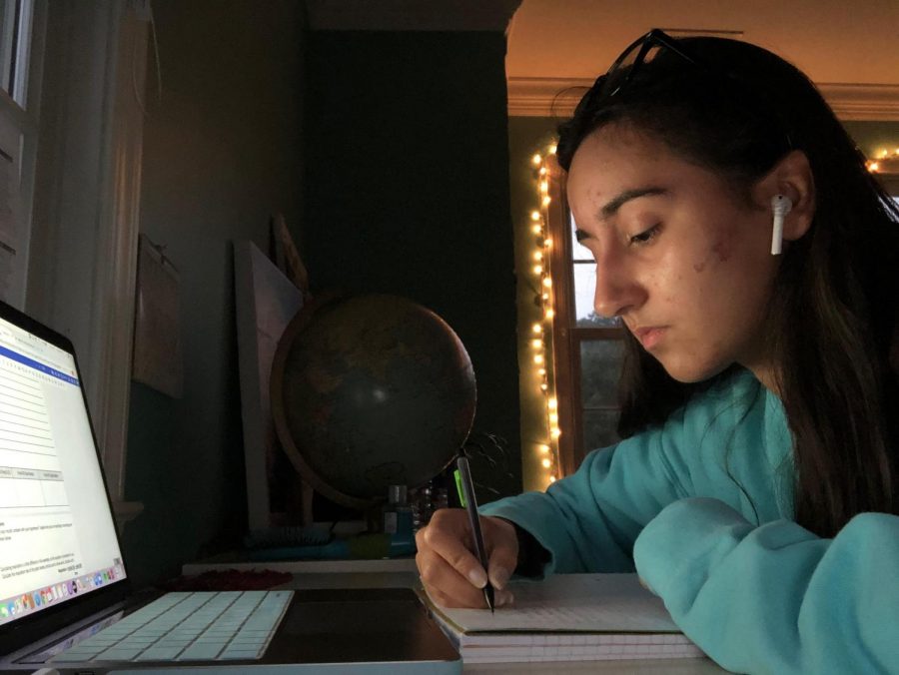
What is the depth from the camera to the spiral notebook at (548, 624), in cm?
53.6
